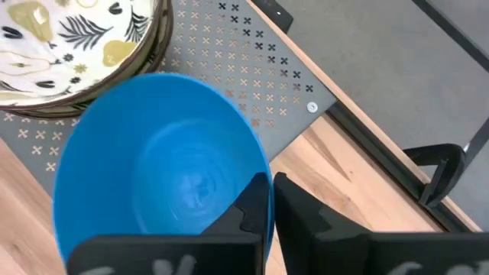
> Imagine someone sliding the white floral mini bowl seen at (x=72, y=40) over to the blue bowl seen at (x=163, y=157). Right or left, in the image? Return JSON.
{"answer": "right"}
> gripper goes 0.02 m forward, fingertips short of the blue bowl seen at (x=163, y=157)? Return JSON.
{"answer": true}
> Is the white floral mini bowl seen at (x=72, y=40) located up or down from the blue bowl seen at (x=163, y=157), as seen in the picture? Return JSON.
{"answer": "up"}
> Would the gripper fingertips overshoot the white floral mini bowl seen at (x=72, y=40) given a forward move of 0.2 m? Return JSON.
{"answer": true}
